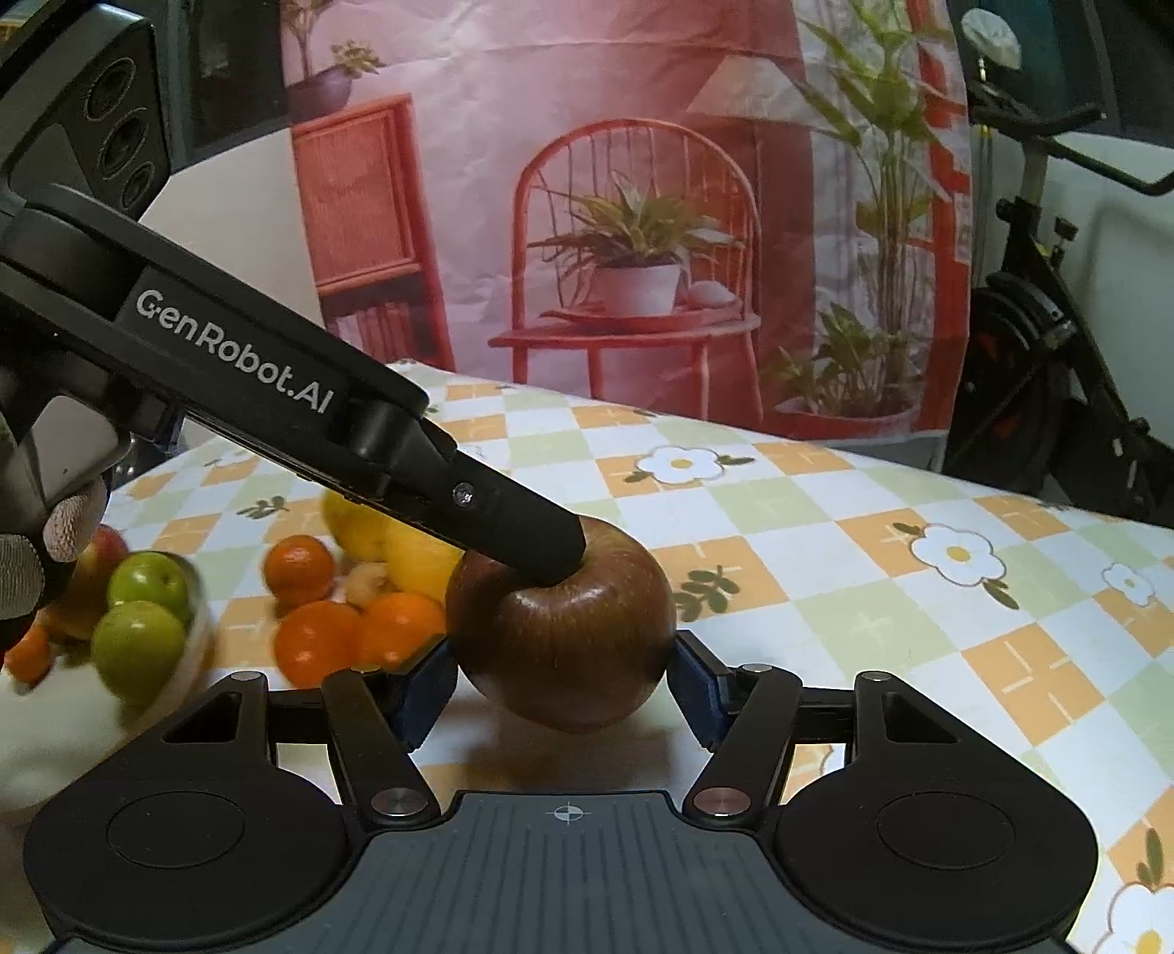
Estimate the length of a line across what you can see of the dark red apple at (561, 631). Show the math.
Physical size ≈ 5.3 cm
Edge pixels: (459, 663), (671, 598)
Apparent size = √((671 − 459)² + (663 − 598)²) = 222 px
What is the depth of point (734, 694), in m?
0.095
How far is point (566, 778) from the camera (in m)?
0.159
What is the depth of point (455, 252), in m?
0.763
